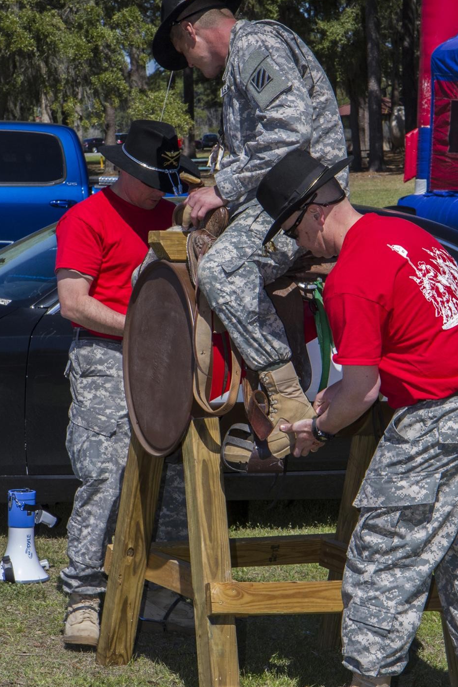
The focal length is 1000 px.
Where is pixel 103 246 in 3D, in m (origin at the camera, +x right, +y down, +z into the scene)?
(-0.53, -0.41, 4.25)

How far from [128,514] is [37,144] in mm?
8408

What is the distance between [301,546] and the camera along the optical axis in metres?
4.13

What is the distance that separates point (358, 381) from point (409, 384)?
0.65ft

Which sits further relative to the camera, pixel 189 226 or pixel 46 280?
pixel 46 280

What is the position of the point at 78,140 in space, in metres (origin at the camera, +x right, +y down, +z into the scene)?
(-1.73, -2.35, 11.57)

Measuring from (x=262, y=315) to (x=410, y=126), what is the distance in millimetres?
38350

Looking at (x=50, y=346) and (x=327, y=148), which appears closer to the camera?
(x=327, y=148)

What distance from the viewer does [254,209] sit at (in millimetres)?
3373

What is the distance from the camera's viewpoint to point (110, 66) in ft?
93.3

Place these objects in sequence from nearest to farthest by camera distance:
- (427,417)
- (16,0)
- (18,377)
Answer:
(427,417), (18,377), (16,0)

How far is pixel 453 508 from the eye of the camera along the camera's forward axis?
10.3ft

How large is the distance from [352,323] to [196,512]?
982 mm

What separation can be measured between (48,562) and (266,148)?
278 cm

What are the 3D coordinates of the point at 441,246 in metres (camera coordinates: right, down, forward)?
(0.68, -0.31, 3.22)

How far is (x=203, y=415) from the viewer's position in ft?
11.3

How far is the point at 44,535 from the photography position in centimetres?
571

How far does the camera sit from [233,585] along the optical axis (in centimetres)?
341

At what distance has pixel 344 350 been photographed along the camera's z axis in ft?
9.63

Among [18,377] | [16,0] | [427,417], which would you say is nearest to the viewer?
[427,417]

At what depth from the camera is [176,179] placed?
428cm

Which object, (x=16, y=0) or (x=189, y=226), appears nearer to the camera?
(x=189, y=226)

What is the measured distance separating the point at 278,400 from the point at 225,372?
0.22 meters
